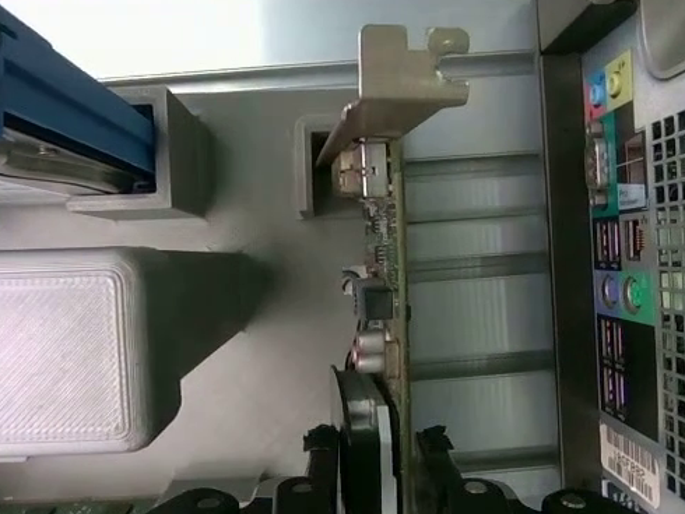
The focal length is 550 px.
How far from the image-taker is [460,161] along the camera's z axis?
21.8 centimetres

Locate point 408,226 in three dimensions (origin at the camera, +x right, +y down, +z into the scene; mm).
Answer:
(26, -12, 220)

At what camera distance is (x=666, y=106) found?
15.5 cm

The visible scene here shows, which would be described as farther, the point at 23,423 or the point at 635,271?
the point at 635,271

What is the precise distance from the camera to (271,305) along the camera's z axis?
21.5 centimetres

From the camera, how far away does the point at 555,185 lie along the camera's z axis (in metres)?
0.202

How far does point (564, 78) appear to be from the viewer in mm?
200

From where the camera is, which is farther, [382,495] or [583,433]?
[583,433]

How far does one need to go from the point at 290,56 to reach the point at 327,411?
14.0cm

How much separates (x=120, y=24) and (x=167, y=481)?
18.1 cm

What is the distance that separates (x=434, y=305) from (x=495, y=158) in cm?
6.3

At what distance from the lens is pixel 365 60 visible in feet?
0.304

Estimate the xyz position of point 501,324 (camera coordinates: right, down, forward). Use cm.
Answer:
(6.4, 2.7, 21.9)

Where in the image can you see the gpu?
(386,259)

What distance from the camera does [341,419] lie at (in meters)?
0.144

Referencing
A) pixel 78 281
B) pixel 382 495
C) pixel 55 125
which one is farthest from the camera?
pixel 382 495

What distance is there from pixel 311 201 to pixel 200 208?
0.053 meters

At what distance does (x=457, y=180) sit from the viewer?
8.60 inches
